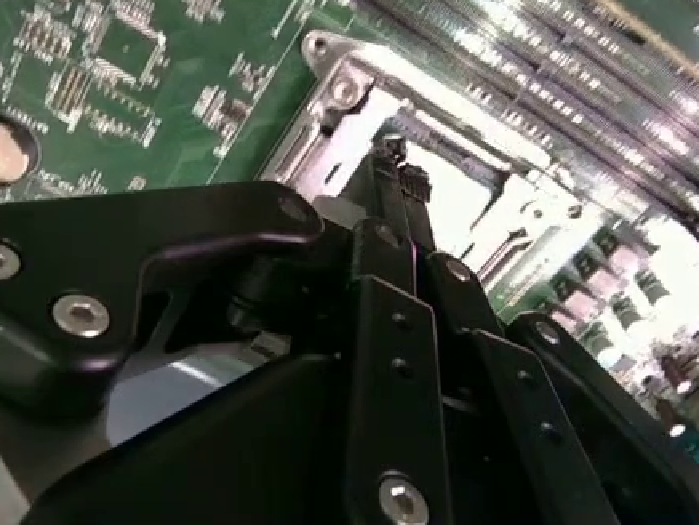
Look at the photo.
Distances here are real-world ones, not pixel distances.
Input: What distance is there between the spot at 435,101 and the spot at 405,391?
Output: I get 11.7cm.
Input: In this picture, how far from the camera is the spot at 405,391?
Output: Roughly 8.0cm.
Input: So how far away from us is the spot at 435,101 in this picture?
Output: The camera is 17.8cm from the spot at 435,101.
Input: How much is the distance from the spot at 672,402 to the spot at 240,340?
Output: Around 19.7cm.
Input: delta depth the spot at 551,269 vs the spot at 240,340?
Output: 10.2cm more distance.
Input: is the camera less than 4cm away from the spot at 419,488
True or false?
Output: false
